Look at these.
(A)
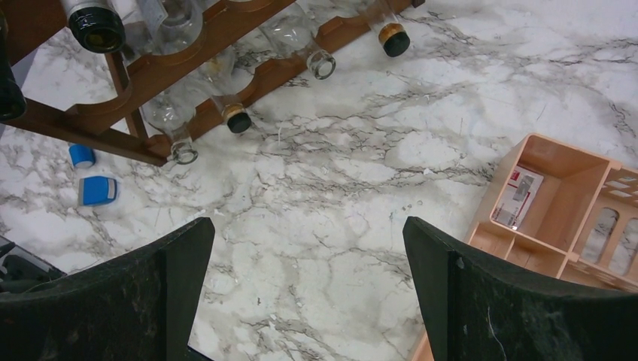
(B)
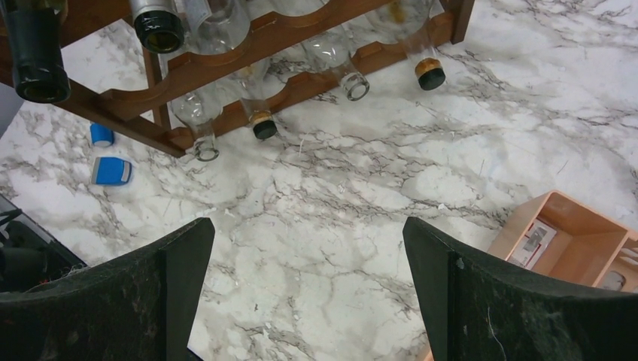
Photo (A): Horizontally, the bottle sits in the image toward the left.
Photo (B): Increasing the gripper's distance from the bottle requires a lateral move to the right.
